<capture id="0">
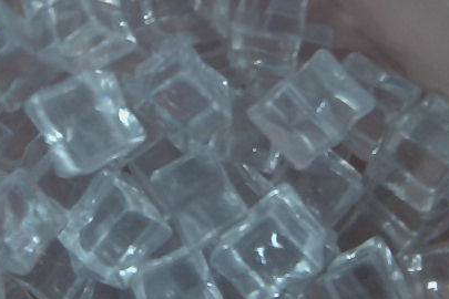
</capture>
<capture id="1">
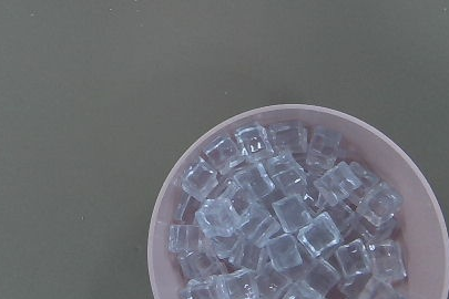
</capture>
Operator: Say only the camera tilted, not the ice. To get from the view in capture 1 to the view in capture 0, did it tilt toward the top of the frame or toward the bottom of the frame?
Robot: toward the bottom of the frame
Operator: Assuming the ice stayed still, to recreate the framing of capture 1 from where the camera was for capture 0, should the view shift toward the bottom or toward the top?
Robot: toward the top
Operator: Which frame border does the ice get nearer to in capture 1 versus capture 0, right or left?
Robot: right
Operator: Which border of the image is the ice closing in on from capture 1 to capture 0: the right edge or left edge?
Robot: left edge
